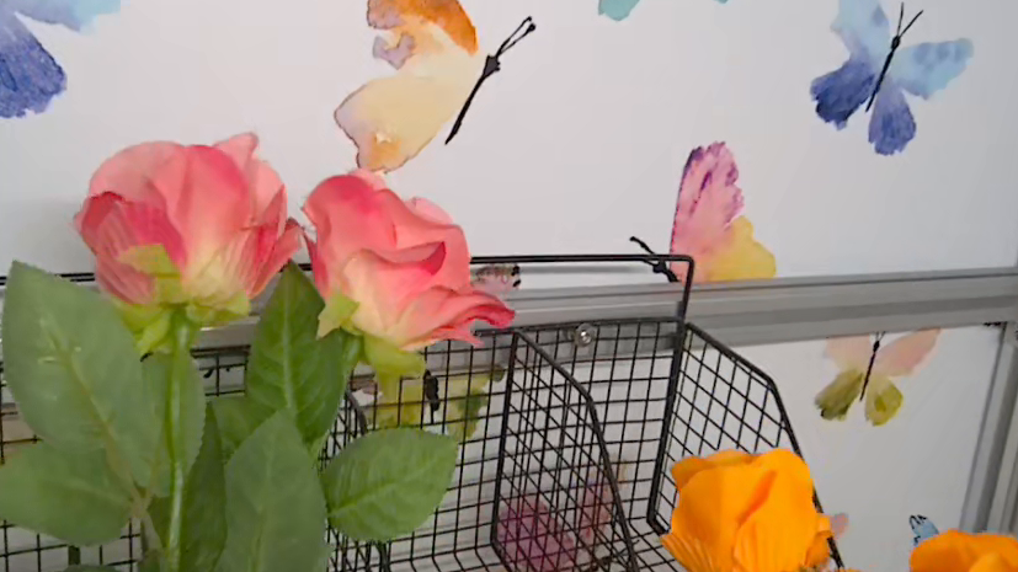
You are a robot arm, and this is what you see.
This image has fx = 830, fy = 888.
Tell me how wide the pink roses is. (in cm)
About 6.4 cm.
